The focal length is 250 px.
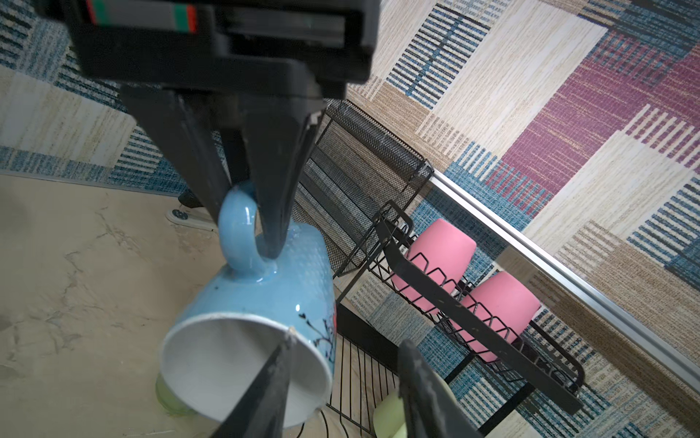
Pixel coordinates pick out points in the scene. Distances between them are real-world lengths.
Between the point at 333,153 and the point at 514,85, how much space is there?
0.473m

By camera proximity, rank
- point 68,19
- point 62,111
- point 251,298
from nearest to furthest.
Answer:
point 68,19 < point 251,298 < point 62,111

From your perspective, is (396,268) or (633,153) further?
(633,153)

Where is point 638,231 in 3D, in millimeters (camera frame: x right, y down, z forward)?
(578, 27, 485)

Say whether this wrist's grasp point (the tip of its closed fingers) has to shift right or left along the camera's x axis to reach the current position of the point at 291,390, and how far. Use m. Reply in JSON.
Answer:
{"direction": "left", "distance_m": 0.028}

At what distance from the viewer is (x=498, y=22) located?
1.913 ft

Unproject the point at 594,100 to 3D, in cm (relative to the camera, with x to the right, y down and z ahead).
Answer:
(51.8, -22.5, 51.1)

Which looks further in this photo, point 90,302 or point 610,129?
point 610,129

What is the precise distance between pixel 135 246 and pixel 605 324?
34.42 inches

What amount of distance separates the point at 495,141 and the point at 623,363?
49.5cm

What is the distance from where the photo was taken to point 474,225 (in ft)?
1.974

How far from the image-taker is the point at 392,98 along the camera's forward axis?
0.681 m

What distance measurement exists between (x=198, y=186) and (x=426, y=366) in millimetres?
104

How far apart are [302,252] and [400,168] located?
20.13 inches

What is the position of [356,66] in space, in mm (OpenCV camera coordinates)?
(3, -44, 77)

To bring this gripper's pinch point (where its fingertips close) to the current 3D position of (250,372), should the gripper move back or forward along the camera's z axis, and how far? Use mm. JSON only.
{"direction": "forward", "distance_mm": 56}

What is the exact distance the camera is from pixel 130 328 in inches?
10.97

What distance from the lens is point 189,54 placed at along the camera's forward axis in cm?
7.1

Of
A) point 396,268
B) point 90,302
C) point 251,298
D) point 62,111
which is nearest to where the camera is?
point 251,298

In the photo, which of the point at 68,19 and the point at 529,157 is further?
the point at 529,157

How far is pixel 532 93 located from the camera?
1.818 feet

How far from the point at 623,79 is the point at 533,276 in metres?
0.410

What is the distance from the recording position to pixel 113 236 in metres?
0.355

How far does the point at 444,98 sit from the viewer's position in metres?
0.627

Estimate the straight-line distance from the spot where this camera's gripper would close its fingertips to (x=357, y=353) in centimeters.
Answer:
45.7

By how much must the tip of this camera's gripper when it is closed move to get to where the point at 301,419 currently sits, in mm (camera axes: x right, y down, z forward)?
(-23, 45, 29)

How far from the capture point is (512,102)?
22.41 inches
